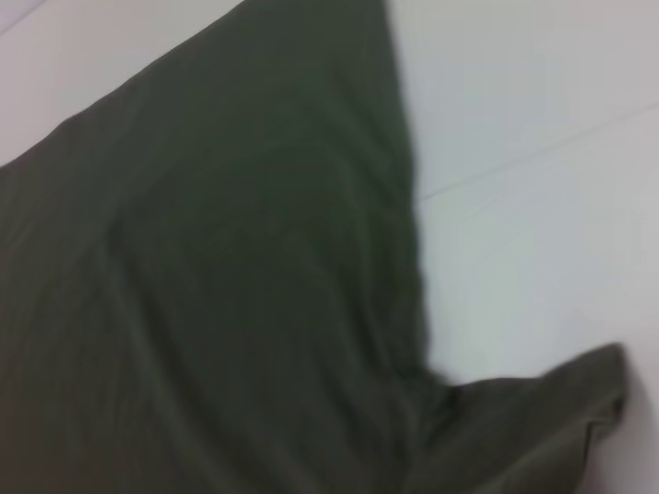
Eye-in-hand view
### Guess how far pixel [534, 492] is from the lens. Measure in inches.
11.1

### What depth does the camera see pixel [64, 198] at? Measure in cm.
65.5

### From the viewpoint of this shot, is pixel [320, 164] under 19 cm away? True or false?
false

